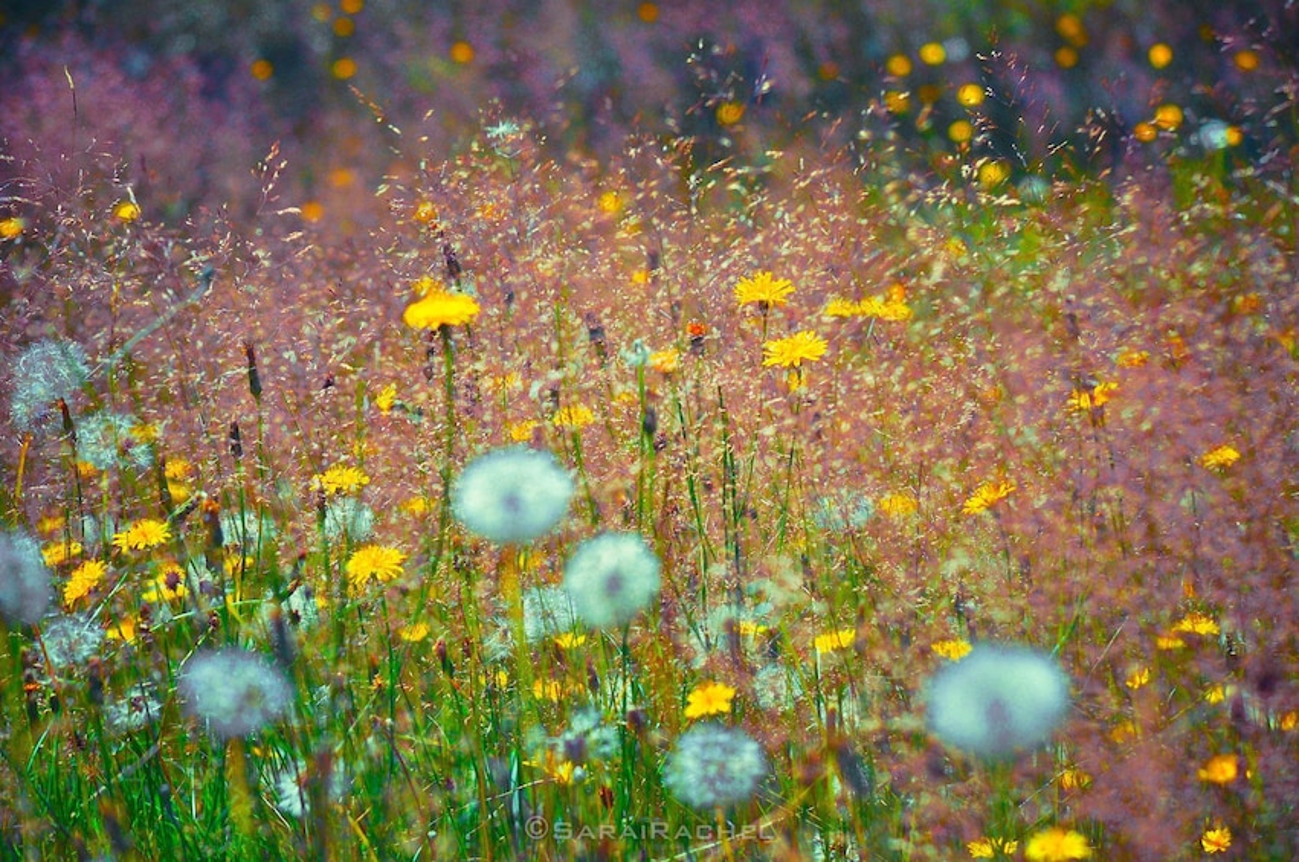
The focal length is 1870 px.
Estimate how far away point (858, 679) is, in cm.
65.1
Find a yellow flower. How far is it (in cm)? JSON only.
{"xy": [440, 310], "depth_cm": 71.7}
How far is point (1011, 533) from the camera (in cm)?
68.5
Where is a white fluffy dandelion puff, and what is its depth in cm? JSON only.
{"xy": [997, 701], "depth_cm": 61.5}
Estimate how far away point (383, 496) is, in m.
0.734
